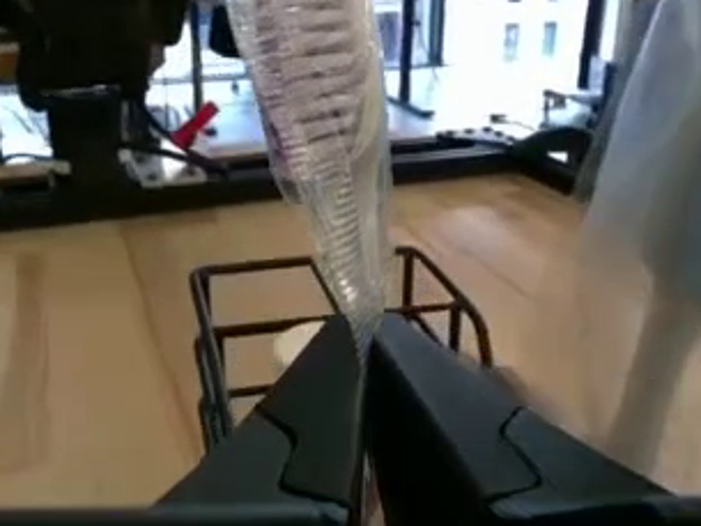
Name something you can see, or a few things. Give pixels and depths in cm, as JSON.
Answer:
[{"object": "wrapped toothbrush", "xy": [316, 72], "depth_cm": 10.4}]

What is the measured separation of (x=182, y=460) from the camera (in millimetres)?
299

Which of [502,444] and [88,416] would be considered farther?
[88,416]

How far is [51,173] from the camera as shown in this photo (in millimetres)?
560

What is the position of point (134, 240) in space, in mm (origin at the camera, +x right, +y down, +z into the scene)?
(-149, -16, 509)

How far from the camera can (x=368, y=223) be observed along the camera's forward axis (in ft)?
0.344

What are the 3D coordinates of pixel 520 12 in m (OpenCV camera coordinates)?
(1.077, -1.601, 4.761)

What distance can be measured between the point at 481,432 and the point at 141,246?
452 millimetres

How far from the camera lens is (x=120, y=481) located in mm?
286

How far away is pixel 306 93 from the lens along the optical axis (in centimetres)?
10.4

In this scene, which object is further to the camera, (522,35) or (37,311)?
(522,35)

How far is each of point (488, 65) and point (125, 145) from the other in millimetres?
4599

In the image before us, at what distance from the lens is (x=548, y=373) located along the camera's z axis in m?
0.365

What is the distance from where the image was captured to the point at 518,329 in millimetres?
406

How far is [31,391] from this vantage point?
337 mm

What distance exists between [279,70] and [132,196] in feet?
1.534

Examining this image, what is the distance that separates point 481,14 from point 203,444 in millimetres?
4792

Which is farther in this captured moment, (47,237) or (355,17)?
(47,237)
